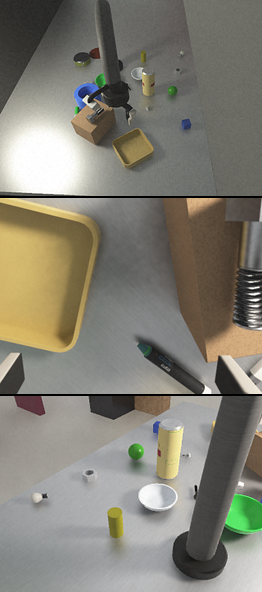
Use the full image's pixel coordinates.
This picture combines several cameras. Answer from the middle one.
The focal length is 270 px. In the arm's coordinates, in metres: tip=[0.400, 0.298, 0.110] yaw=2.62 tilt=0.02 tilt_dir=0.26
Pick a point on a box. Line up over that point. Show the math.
Box: at (215, 280)
Where the gripper would land: (121, 299)
Error right in the image ≈ 0.055 m
Error up in the image ≈ 0.044 m
Image right, in the arm's axes = (cos(yaw), sin(yaw)) = (cos(2.62), sin(2.62)) = (-0.867, 0.498)
Image up, in the arm's axes = (-sin(yaw), cos(yaw)) = (-0.498, -0.867)
Move = error right * image right + error up * image up = 0.055 * (-0.867, 0.498) + 0.044 * (-0.498, -0.867) = (-0.070, -0.011) m
New position = tip + move = (0.400, 0.298) + (-0.070, -0.011) = (0.330, 0.287) m
Distance to move = sqrt((-0.070)^2 + (-0.011)^2) = 0.071 m
Lined up before the move (within 0.02 m)? 0.071 >= 0.02, so no
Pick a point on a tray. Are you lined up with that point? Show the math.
Tray: at (19, 270)
Where the gripper would land: (121, 299)
Error right in the image ≈ -0.093 m
Error up in the image ≈ 0.027 m
Image right, in the arm's axes = (cos(yaw), sin(yaw)) = (cos(2.62), sin(2.62)) = (-0.867, 0.498)
Image up, in the arm's axes = (-sin(yaw), cos(yaw)) = (-0.498, -0.867)
Move = error right * image right + error up * image up = -0.093 * (-0.867, 0.498) + 0.027 * (-0.498, -0.867) = (0.067, -0.070) m
New position = tip + move = (0.400, 0.298) + (0.067, -0.070) = (0.467, 0.228) m
Distance to move = sqrt(0.067^2 + (-0.070)^2) = 0.097 m
Lined up (within 0.02 m)? 0.097 >= 0.02, so no
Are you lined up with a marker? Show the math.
Marker: at (172, 370)
Where the gripper would land: (121, 299)
Error right in the image ≈ 0.052 m
Error up in the image ≈ -0.068 m
Image right, in the arm's axes = (cos(yaw), sin(yaw)) = (cos(2.62), sin(2.62)) = (-0.867, 0.498)
Image up, in the arm's axes = (-sin(yaw), cos(yaw)) = (-0.498, -0.867)
Move = error right * image right + error up * image up = 0.052 * (-0.867, 0.498) + (-0.068) * (-0.498, -0.867) = (-0.011, 0.085) m
New position = tip + move = (0.400, 0.298) + (-0.011, 0.085) = (0.389, 0.383) m
Distance to move = sqrt((-0.011)^2 + 0.085^2) = 0.086 m
Lined up (within 0.02 m)? 0.086 >= 0.02, so no
